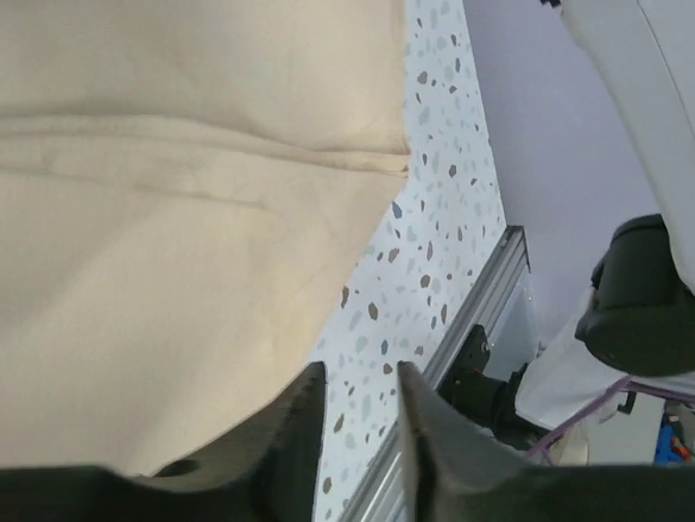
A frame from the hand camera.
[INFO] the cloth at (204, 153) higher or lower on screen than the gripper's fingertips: higher
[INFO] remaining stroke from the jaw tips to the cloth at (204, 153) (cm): 12.4
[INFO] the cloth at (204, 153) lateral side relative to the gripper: left
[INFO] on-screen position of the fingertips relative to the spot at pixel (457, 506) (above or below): above
